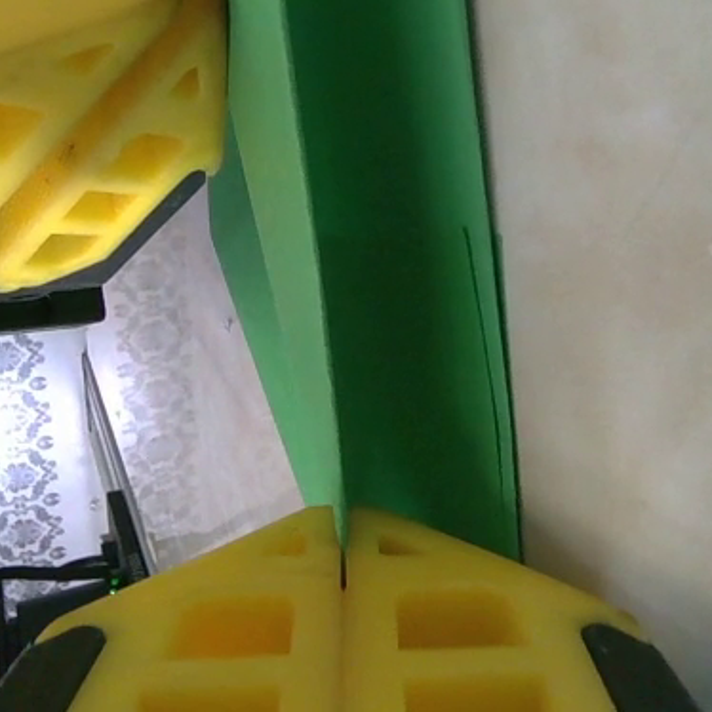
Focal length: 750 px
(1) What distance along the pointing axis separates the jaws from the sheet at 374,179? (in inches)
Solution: 0.7 in
